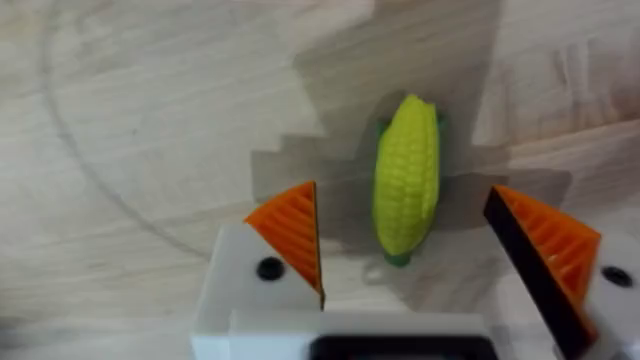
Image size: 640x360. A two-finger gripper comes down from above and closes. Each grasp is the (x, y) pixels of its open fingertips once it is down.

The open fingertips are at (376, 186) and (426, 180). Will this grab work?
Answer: No

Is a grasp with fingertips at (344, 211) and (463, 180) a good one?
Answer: Yes

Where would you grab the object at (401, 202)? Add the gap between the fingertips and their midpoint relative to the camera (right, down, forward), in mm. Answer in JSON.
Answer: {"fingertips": [[354, 178], [451, 180]], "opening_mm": 53, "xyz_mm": [47, -2, 203]}

